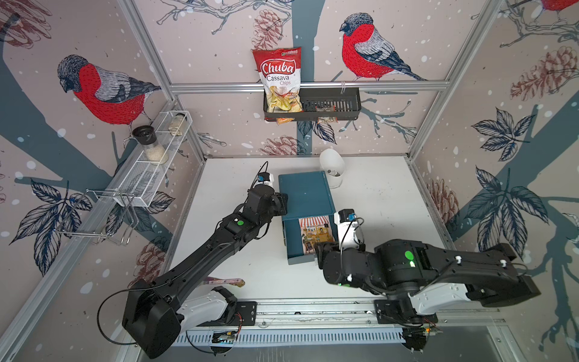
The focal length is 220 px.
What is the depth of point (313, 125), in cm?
115.3
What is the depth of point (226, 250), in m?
0.502
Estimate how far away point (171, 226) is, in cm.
98.0
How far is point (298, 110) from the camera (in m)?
0.892
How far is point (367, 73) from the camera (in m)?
0.946
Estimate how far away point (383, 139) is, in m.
1.223
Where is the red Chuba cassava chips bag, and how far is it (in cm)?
(280, 68), 82.2 cm
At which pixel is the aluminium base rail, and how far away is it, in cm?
(346, 309), 75.7 cm
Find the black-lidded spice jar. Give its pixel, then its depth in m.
(156, 154), 0.741 m
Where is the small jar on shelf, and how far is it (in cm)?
(175, 128), 84.3 cm
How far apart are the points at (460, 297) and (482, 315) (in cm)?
39.7
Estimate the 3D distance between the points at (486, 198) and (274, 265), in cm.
81.6
